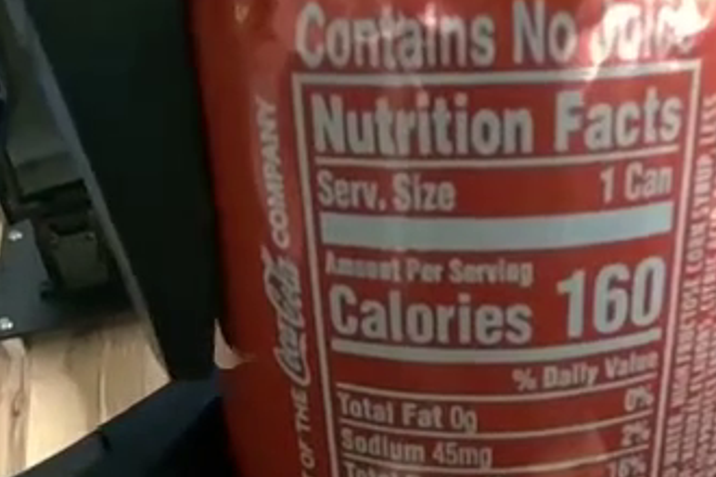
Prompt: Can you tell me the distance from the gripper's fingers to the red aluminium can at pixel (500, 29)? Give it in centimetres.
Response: ~6.7 cm

